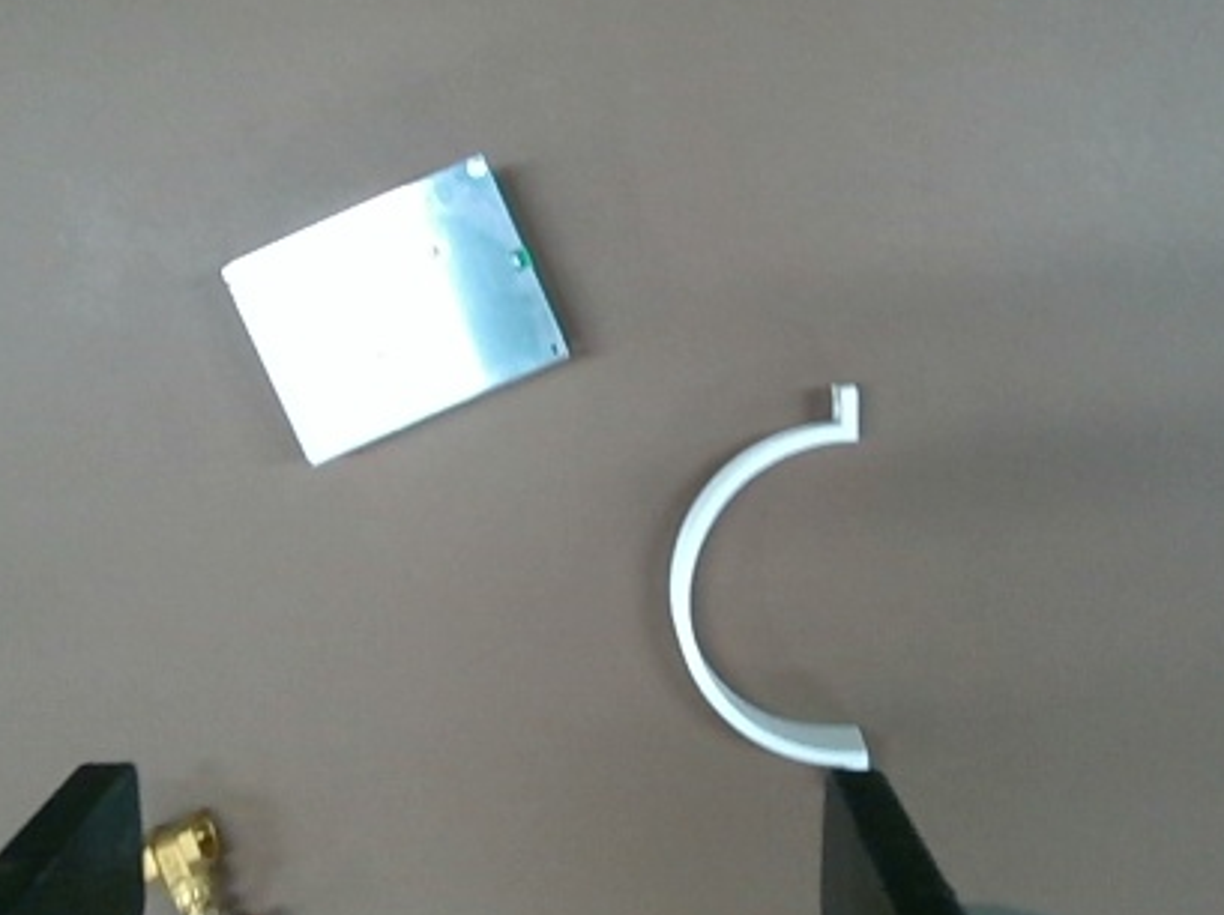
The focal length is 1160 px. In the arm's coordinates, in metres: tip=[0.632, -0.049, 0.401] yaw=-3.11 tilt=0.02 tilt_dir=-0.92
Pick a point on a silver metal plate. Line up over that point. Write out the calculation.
Silver metal plate: pixel (396, 309)
Where the gripper would land: (546, 464)
Offset right in the image ≈ -0.065 m
Offset up in the image ≈ 0.078 m
Image right, in the arm's axes = (cos(yaw), sin(yaw)) = (cos(-3.11), sin(-3.11)) = (-1.000, -0.032)
Image up, in the arm's axes = (-sin(yaw), cos(yaw)) = (0.032, -1.000)
Move = offset right × image right + offset up × image up = -0.065 × (-1.000, -0.032) + 0.078 × (0.032, -1.000) = (0.067, -0.076) m
Target = tip + move = (0.632, -0.049) + (0.067, -0.076) = (0.699, -0.125) m
Length of the move = √(0.067² + (-0.076)²) = 0.101 m
Already lined up (within 0.02 m)? 0.101 ≥ 0.02, so no
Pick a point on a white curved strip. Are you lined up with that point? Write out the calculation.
White curved strip: pixel (821, 743)
Where the gripper would land: (546, 464)
Offset right in the image ≈ 0.132 m
Offset up in the image ≈ -0.137 m
Image right, in the arm's axes = (cos(yaw), sin(yaw)) = (cos(-3.11), sin(-3.11)) = (-1.000, -0.032)
Image up, in the arm's axes = (-sin(yaw), cos(yaw)) = (0.032, -1.000)
Move = offset right × image right + offset up × image up = 0.132 × (-1.000, -0.032) + (-0.137) × (0.032, -1.000) = (-0.136, 0.133) m
Target = tip + move = (0.632, -0.049) + (-0.136, 0.133) = (0.496, 0.084) m
Length of the move = √((-0.136)² + 0.133²) = 0.190 m
Lined up (within 0.02 m)? 0.190 ≥ 0.02, so no
